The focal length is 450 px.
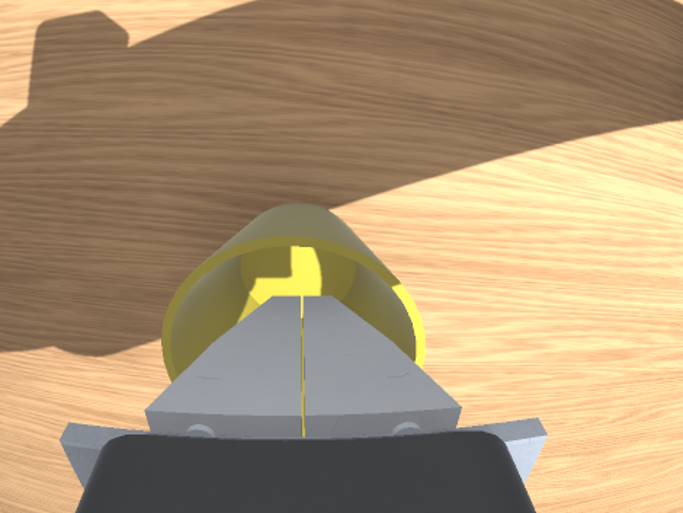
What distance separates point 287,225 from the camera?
13.8 centimetres

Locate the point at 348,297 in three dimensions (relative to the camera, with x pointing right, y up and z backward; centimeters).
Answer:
(0.3, -1.9, -21.0)

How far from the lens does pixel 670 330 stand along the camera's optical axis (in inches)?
9.68

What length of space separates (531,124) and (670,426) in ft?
0.96

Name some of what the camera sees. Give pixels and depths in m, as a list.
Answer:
- cup (288,279): 0.207 m

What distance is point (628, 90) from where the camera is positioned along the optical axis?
7.28 inches

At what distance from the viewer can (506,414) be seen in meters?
0.26

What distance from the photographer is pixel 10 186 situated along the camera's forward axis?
18.3cm

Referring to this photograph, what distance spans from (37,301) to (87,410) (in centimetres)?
7.9

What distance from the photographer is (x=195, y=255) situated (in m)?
0.20

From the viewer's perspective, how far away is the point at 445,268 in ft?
0.70

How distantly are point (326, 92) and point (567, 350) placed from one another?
0.650 feet

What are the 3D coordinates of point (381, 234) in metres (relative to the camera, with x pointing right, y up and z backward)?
(0.018, 0.010, -0.206)

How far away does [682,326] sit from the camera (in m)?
0.25

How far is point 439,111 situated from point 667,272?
0.18m
